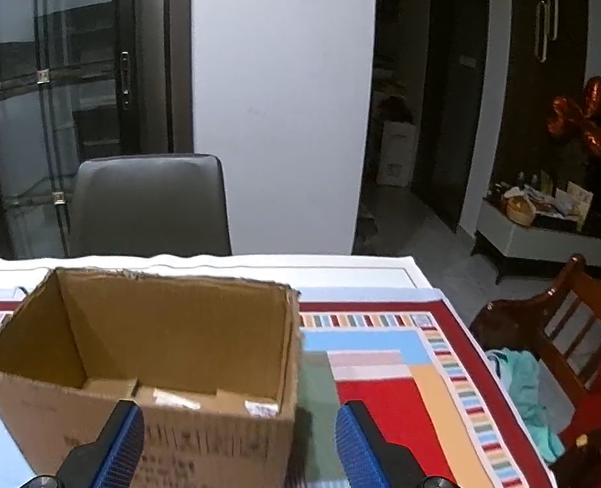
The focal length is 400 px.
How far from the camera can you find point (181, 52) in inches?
46.43

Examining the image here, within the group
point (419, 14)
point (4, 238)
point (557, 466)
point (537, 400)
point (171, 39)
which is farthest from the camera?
point (419, 14)

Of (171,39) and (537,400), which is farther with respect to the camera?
(171,39)

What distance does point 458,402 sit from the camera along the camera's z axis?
1.391 feet

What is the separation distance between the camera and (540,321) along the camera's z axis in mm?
732

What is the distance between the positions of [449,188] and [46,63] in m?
2.698

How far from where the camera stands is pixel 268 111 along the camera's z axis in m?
1.300

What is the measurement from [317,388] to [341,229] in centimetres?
113.0

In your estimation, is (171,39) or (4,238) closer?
(171,39)

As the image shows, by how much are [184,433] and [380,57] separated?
4014 mm

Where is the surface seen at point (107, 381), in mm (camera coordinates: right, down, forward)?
(-211, 149, 389)

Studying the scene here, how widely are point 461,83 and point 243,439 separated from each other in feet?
10.009

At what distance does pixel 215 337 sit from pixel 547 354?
70.0 cm

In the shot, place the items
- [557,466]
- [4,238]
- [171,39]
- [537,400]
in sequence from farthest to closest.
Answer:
[4,238]
[171,39]
[537,400]
[557,466]

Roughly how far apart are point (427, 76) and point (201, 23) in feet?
8.198

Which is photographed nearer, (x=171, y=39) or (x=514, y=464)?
(x=514, y=464)

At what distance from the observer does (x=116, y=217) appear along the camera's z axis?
883mm

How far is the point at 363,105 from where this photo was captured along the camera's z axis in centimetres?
133.6

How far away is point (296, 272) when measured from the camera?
2.187ft

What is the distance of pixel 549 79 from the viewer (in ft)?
6.566

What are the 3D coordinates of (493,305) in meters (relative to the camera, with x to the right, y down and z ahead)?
(0.373, 0.104, 0.705)

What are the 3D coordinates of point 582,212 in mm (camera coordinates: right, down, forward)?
(1813, -264, 2124)

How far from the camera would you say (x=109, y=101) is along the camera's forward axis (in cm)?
130.7
